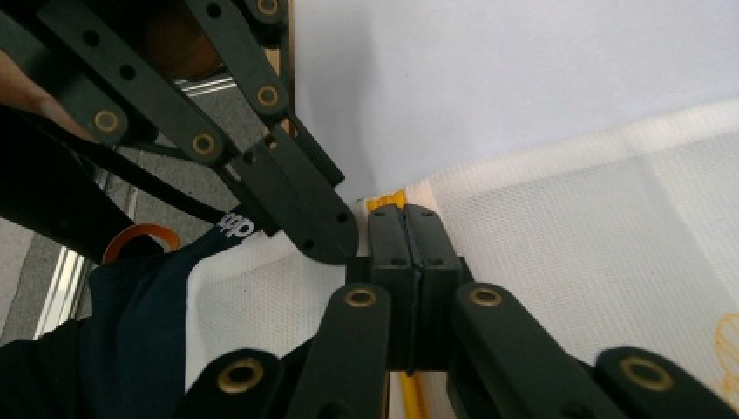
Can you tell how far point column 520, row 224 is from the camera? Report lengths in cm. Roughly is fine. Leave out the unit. 11
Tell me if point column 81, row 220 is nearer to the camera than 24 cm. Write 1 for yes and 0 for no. 0
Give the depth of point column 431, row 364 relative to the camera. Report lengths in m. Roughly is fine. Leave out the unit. 0.08
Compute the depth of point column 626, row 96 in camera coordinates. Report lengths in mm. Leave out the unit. 124
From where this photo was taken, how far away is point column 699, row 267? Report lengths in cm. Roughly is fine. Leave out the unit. 9
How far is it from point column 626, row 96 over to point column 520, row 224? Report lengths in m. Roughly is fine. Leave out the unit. 0.06
